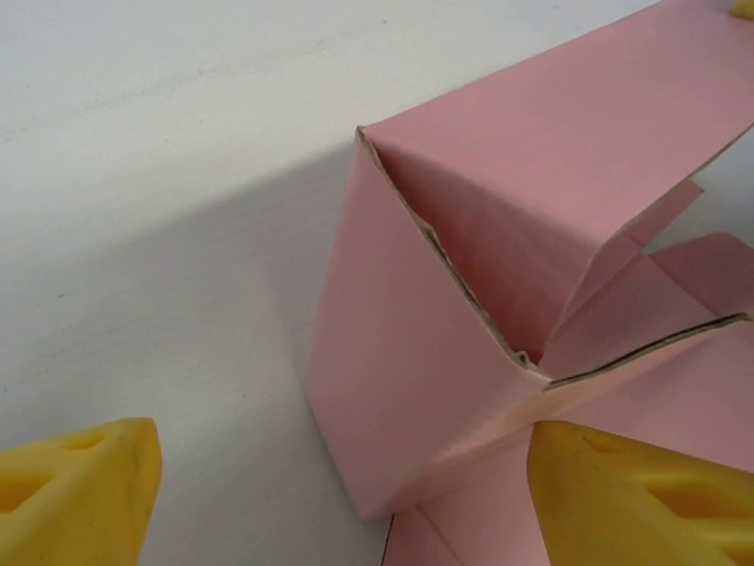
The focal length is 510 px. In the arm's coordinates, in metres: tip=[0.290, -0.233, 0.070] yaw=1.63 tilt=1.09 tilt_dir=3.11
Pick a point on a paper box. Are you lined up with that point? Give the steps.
Paper box: pixel (496, 297)
Spot straight below the gripper: (311, 501)
Offset right in the image ≈ 0.017 m
Offset up in the image ≈ 0.013 m
Image right, in the arm's axes = (cos(yaw), sin(yaw)) = (cos(1.63), sin(1.63)) = (-0.059, 0.998)
Image up, in the arm's axes = (-sin(yaw), cos(yaw)) = (-0.998, -0.059)
Move = offset right · image right + offset up · image up = 0.017 · (-0.059, 0.998) + 0.013 · (-0.998, -0.059) = (-0.014, 0.016) m
Target = tip + move = (0.290, -0.233) + (-0.014, 0.016) = (0.276, -0.217) m
Distance to move = √((-0.014)² + 0.016²) = 0.021 m
Lined up (within 0.02 m)? 0.021 ≥ 0.02, so no
